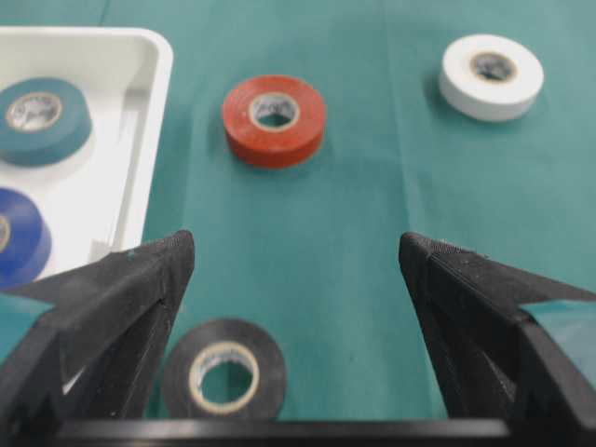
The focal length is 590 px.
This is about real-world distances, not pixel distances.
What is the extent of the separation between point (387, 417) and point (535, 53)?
0.332 metres

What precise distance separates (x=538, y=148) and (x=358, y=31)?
17.7 cm

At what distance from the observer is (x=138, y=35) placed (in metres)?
0.423

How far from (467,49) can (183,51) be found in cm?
22.5

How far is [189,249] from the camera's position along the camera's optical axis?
16.1 cm

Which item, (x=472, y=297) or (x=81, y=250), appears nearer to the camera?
(x=472, y=297)

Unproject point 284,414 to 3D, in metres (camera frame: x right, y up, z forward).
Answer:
(-0.002, -0.106, 0.320)

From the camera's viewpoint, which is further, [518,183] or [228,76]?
[228,76]

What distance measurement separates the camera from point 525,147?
42.9cm

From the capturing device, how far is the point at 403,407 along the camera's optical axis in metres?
0.323

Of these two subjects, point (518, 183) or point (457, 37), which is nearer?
point (518, 183)

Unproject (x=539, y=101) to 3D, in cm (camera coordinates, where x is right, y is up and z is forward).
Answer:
(19.3, 9.0, 45.5)

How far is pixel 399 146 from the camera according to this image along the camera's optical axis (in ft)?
1.404

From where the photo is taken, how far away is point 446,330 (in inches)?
5.42

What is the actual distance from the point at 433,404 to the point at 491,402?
0.213 m

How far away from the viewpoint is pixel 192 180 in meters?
0.407

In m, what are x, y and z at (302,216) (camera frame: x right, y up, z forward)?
(0.009, 0.001, 0.392)

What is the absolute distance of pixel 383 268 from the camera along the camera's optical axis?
14.61 inches

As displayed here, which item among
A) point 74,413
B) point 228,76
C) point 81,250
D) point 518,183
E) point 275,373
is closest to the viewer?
point 74,413

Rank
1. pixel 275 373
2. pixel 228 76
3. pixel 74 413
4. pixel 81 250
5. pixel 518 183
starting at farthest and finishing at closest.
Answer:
1. pixel 228 76
2. pixel 518 183
3. pixel 81 250
4. pixel 275 373
5. pixel 74 413

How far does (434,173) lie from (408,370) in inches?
5.74

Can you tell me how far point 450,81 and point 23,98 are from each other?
1.015ft

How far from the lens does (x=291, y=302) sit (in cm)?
35.8
